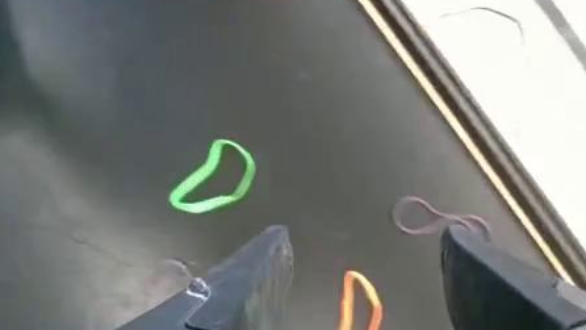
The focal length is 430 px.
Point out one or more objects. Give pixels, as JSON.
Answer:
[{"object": "orange band", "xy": [360, 322]}]

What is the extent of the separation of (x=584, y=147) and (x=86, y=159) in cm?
148.1

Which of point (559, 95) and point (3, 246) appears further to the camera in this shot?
point (559, 95)

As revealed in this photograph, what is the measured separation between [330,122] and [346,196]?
0.065 m

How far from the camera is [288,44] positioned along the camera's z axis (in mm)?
383

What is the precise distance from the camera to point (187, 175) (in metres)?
0.346

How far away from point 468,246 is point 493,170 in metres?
0.322

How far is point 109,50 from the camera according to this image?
1.194 ft

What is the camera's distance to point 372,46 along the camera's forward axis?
1.283ft

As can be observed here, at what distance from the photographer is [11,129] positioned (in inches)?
13.44

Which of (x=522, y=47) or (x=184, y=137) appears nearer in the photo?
(x=184, y=137)

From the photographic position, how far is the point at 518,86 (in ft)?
4.381

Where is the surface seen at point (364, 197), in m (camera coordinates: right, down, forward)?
(0.061, 0.028, 0.357)

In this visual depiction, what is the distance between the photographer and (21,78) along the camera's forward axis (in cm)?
35.1

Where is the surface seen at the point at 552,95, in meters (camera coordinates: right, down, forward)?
(0.865, -0.233, 1.350)

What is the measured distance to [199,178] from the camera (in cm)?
34.7

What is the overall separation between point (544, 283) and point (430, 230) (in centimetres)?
30.0

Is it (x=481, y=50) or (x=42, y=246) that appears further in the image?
(x=481, y=50)
